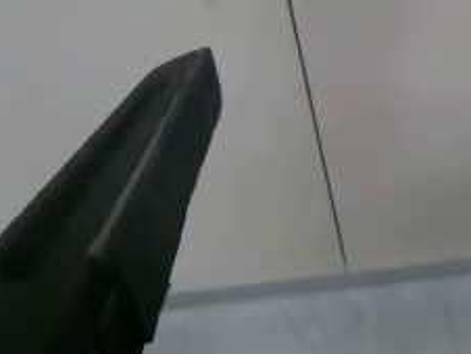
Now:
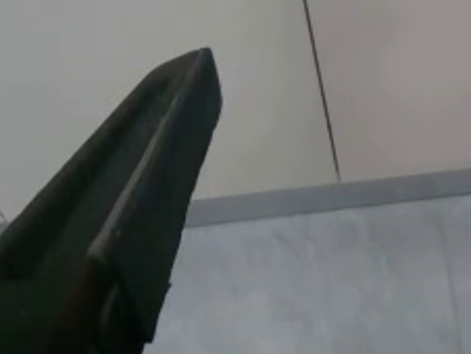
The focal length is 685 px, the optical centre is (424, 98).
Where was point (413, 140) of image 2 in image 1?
[421, 232]
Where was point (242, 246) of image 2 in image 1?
[249, 326]
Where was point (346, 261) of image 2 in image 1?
[354, 343]
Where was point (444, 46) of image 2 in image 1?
[454, 150]
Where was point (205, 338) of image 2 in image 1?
out of view
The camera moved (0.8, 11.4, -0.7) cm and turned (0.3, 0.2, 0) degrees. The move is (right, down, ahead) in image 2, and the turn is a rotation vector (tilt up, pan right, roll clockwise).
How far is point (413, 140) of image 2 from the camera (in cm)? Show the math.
Same point in image 1: (421, 232)
Lens distortion: small
Without the rotation = (421, 232) rotated by (-0.3, -0.2, 0) degrees = (419, 236)
Shift in y = 236 - 140 = 96 px
Pixels from centre = 236 - 98 = 138 px
Depth = (focal length * move down - pixels from centre * move ahead) / shift = (685 * 11.4 - 138 * (-0.7)) / 96 = (7809 - (-96.6)) / 96 = 7905.6 / 96 = 82.4 cm
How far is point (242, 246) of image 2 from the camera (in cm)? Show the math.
Same point in image 1: (249, 326)
Lens distortion: small
Without the rotation = (249, 326) rotated by (-0.3, -0.2, 0) degrees = (246, 330)
Shift in y = 330 - 246 = 84 px
Pixels from centre = 330 - 98 = 232 px
Depth = (focal length * move down - pixels from centre * move ahead) / shift = (685 * 11.4 - 232 * (-0.7)) / 84 = (7809 - (-162.4)) / 84 = 7971.4 / 84 = 94.9 cm
